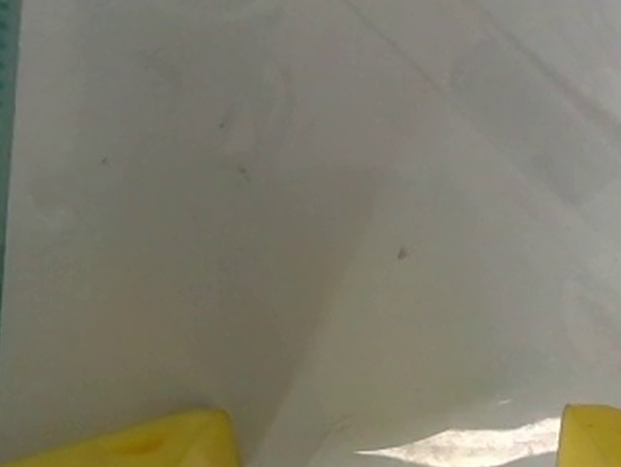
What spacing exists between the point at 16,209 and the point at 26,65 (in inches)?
0.60

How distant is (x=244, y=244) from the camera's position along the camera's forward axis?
8.9 centimetres

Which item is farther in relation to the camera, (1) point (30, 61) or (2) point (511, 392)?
(2) point (511, 392)

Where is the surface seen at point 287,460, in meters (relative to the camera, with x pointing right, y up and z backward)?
(-0.003, -0.028, -0.097)

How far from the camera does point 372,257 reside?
3.65 inches

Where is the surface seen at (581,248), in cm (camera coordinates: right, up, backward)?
(3.6, -0.2, -10.0)

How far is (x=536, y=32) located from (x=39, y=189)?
0.061m

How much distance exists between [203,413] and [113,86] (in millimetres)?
38

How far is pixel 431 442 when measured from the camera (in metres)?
0.101

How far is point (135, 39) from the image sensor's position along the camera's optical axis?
82 mm

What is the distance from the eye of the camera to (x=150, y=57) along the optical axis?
83mm

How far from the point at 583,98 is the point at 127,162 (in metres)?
0.057

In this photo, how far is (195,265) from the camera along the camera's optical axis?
0.292 ft

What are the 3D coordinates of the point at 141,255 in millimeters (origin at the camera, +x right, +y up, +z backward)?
(-19, -2, -88)

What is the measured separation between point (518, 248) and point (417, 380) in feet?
0.070

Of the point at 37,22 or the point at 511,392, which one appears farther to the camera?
the point at 511,392

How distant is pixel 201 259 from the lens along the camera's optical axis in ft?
0.292

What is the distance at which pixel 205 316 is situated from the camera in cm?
9.1

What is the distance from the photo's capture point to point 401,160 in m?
0.091
